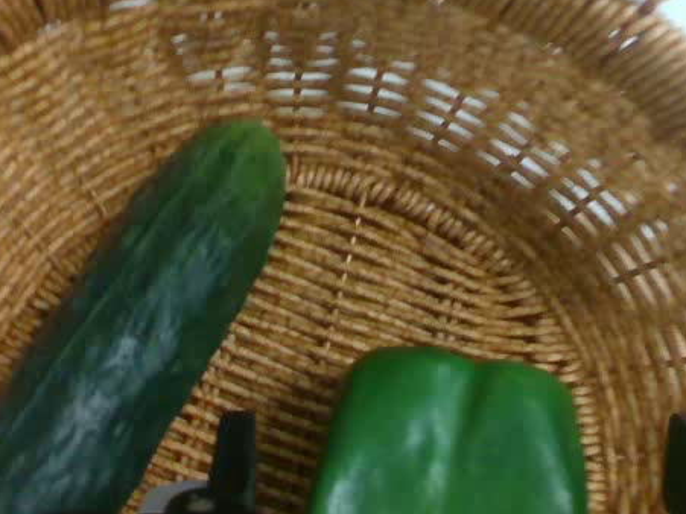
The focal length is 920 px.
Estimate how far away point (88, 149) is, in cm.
26.9
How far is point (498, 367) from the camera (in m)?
0.218
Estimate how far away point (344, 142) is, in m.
0.271
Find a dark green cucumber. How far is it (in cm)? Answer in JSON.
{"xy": [122, 396], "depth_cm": 21.8}
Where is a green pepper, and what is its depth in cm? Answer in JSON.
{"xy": [457, 464], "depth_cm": 20.2}
